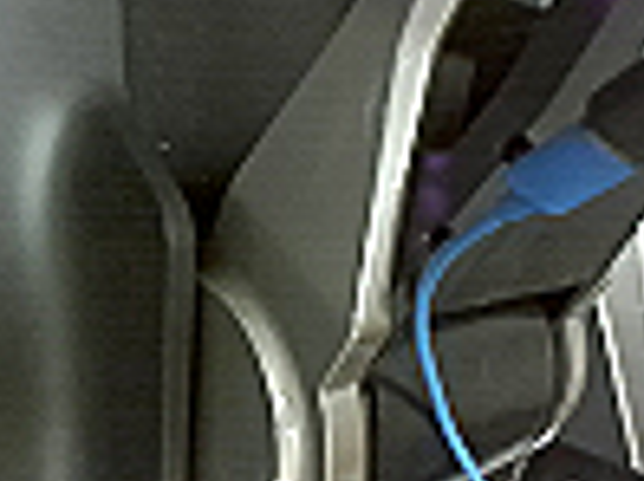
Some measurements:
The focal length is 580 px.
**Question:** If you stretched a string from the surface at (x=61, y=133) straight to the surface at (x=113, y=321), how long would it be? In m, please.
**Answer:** 0.069m

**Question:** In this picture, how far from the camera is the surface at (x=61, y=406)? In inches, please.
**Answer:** 7.9in

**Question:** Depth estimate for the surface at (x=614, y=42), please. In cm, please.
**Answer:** 14.6cm

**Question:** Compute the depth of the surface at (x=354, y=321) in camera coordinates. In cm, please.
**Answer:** 16.1cm

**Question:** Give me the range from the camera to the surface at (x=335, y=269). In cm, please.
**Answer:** 16.6cm

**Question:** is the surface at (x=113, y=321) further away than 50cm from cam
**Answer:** no

